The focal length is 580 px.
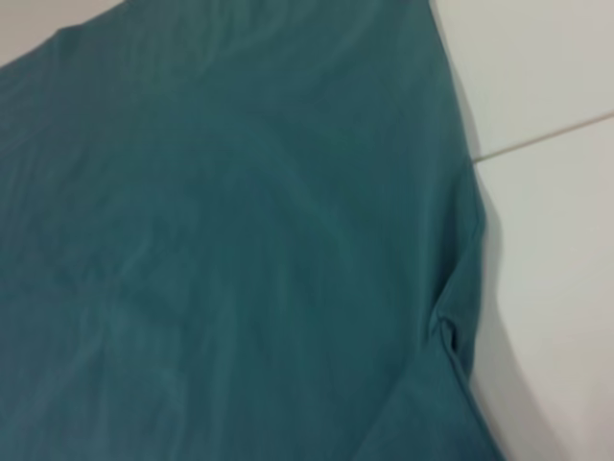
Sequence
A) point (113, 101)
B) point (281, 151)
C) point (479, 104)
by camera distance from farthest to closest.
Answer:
point (113, 101) → point (281, 151) → point (479, 104)

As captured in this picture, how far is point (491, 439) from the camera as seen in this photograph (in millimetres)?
228

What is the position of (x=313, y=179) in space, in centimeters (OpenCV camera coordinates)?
(0.0, -3.2, 34.4)

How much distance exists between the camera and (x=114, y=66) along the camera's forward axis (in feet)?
1.705

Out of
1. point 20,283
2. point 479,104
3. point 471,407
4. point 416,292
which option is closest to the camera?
point 471,407

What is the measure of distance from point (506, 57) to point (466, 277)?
0.138 metres

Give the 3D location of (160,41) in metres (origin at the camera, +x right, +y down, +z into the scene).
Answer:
(-0.132, -0.166, 0.508)

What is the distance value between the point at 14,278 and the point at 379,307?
0.930ft

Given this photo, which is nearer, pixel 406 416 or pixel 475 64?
pixel 406 416

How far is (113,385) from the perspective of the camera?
32.8 cm

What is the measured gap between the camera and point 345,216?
1.045ft

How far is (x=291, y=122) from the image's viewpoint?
37.8cm

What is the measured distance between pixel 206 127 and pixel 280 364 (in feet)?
0.654

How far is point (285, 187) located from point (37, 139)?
0.281 m

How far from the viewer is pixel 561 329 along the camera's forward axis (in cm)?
24.1

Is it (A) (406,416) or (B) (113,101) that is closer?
(A) (406,416)

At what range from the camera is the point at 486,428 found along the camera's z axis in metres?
0.230

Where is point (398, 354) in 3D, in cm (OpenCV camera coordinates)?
(3.9, 5.5, 26.3)

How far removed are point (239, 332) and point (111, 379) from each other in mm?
83

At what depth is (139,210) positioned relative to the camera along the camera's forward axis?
1.312ft

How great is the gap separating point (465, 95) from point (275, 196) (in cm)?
12.3

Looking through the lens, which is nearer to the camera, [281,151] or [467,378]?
[467,378]

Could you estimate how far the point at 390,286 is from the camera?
28.3 cm
